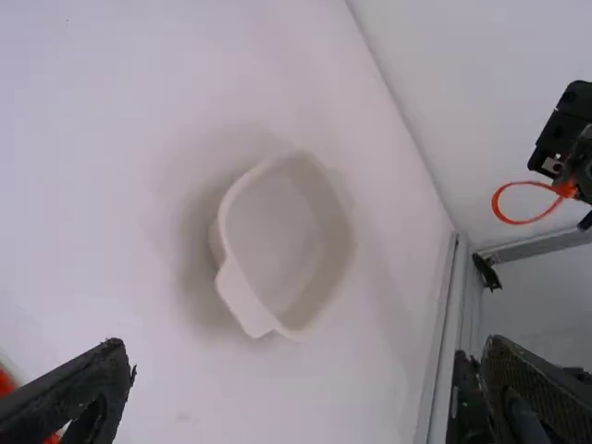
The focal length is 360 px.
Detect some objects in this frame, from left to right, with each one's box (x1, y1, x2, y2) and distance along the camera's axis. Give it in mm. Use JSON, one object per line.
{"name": "white baking dish", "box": [209, 152, 354, 340], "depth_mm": 371}
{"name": "red object", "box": [491, 180, 577, 226], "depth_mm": 196}

